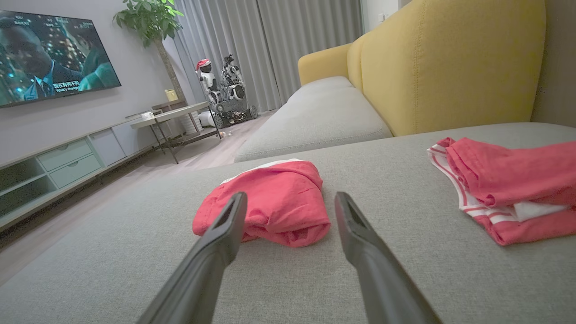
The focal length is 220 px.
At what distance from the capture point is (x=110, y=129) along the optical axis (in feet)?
7.085

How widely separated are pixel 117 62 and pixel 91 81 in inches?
20.77

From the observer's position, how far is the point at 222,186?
34.0 centimetres

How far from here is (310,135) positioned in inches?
30.27

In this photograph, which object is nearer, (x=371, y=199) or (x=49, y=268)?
(x=371, y=199)

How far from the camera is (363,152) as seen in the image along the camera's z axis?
43.9 cm

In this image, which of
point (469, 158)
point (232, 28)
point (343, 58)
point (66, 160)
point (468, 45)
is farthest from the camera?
point (232, 28)

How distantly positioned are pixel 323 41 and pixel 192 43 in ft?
6.929

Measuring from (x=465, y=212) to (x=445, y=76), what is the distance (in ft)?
1.483

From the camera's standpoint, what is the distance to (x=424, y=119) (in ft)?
1.989

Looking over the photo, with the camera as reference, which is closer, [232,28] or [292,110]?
[292,110]

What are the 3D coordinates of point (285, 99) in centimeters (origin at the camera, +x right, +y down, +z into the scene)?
(-4.8, -106.1, 391.0)

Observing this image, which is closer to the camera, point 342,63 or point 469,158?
point 469,158

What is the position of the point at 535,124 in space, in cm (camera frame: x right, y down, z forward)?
(51.6, -8.1, 44.5)

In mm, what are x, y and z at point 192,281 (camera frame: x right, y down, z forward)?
(-28, 35, 62)

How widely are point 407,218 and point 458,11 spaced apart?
526 millimetres

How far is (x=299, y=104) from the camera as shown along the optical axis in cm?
129.2

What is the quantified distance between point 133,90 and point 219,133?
1246mm

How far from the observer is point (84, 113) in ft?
7.327

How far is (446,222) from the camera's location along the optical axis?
0.236 meters

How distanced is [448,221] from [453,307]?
3.82 inches

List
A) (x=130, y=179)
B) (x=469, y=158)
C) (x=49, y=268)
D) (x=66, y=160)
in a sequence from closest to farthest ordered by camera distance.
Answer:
(x=469, y=158) < (x=49, y=268) < (x=66, y=160) < (x=130, y=179)

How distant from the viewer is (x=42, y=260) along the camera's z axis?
15.17 inches
